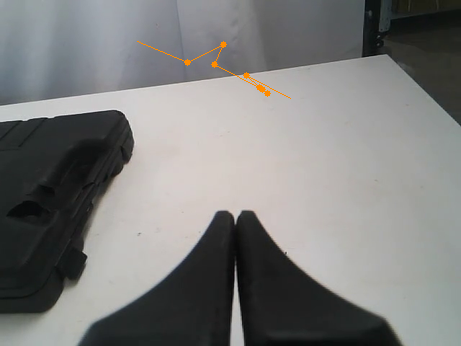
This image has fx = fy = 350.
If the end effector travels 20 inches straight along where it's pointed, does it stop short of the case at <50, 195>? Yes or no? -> no
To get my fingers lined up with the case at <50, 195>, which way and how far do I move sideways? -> Best guess: 7.3 inches to the left.
